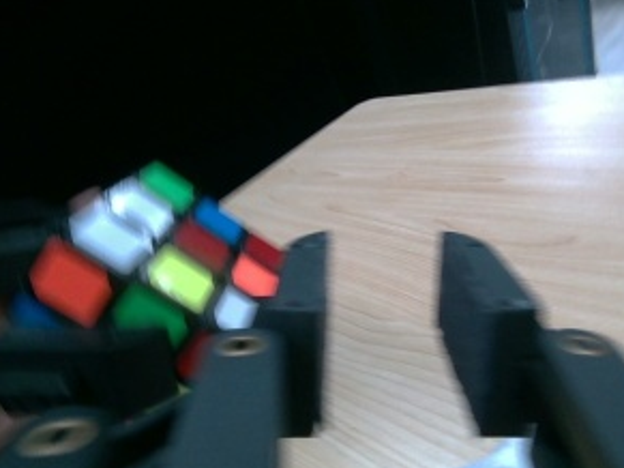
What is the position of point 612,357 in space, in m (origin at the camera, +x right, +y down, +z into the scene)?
(0.043, 0.018, 0.064)

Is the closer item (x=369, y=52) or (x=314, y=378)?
(x=314, y=378)

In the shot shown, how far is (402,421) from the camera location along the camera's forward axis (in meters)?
0.211

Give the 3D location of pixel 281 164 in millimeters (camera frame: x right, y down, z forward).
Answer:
(-35, -84, 567)

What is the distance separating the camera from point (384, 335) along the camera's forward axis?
261mm

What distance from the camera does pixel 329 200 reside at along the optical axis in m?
0.434

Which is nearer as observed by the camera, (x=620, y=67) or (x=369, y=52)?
(x=369, y=52)

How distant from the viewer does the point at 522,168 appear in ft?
1.137

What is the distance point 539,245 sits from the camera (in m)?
0.269

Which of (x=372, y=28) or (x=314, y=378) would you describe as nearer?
(x=314, y=378)

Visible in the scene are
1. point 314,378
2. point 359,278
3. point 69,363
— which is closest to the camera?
point 314,378

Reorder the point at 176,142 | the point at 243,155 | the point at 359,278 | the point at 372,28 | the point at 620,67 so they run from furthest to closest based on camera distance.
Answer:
1. the point at 620,67
2. the point at 372,28
3. the point at 243,155
4. the point at 176,142
5. the point at 359,278

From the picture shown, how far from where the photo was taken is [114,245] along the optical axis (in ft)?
0.368

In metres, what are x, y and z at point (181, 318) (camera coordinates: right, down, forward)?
(-0.030, 0.020, 0.111)

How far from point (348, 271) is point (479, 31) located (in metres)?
1.177

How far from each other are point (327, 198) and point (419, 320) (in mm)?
202

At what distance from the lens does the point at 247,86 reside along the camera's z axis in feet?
3.981

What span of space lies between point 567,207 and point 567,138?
97mm

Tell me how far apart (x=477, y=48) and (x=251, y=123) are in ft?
2.152

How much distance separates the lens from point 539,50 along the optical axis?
1505 millimetres

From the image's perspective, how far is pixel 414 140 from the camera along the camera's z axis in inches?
18.50

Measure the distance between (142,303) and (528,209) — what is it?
0.881ft

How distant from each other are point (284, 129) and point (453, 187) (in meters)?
0.987
